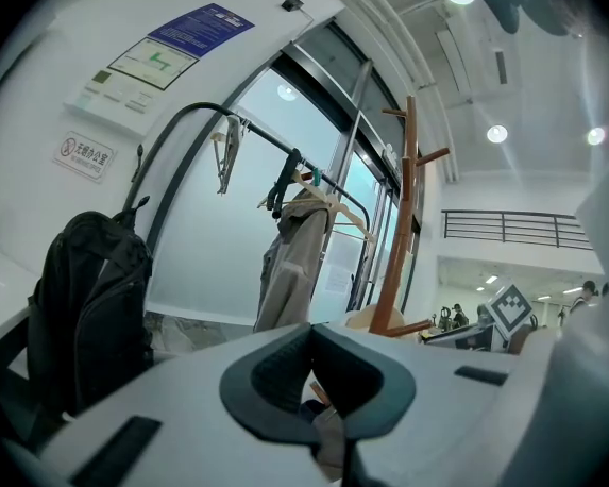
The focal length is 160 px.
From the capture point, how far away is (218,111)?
0.431m

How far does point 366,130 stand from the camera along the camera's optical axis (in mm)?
1408

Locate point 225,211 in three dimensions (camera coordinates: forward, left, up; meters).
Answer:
(0.800, 0.417, 0.173)

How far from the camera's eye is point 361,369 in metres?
0.059

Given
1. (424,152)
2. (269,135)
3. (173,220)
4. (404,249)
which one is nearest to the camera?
(404,249)

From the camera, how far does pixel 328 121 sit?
4.189 feet

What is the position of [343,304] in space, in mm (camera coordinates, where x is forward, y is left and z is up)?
(1473, -381, -597)

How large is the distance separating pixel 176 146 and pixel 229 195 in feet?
1.231

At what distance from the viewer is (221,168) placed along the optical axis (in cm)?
45.1

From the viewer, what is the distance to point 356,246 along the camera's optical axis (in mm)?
1525

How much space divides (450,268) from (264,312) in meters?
4.369

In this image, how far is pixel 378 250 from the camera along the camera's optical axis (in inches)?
69.03

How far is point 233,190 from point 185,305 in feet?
2.165

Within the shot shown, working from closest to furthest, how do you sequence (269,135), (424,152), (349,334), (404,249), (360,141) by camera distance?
(349,334), (404,249), (269,135), (360,141), (424,152)

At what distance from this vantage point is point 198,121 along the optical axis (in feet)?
1.648

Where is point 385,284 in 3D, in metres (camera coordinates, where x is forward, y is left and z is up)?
(0.282, -0.155, -0.079)

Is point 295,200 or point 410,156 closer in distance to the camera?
point 410,156

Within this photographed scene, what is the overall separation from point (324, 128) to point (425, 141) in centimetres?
329.2

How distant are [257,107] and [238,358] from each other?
1274 millimetres

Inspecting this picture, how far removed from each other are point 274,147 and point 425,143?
3897 millimetres

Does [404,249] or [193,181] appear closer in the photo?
[404,249]

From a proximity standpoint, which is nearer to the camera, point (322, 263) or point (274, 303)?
point (274, 303)

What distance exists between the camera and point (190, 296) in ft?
2.342
